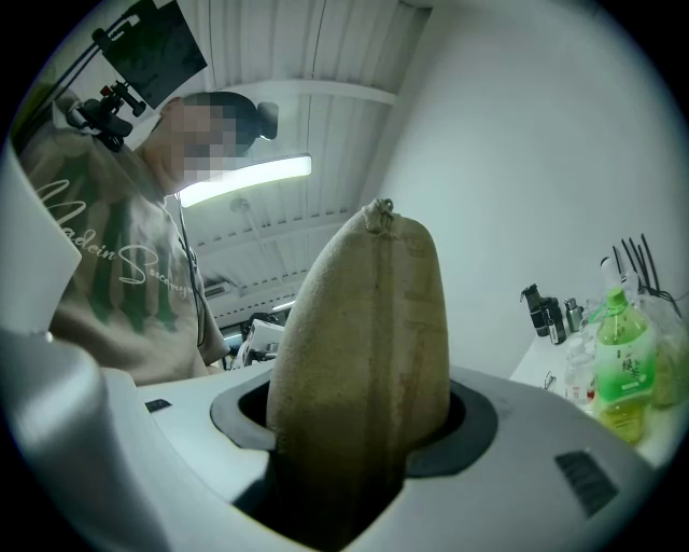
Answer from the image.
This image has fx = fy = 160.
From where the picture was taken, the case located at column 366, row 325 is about 6.6 centimetres away.
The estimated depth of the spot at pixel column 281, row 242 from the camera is 254.9 centimetres.
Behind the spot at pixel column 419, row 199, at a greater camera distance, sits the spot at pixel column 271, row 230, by 95.3 centimetres.
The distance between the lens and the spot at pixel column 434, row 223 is 113.9 centimetres.
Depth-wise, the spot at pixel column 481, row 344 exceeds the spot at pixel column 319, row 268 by 89.5 centimetres.
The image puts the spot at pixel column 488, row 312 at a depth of 89.2 centimetres.
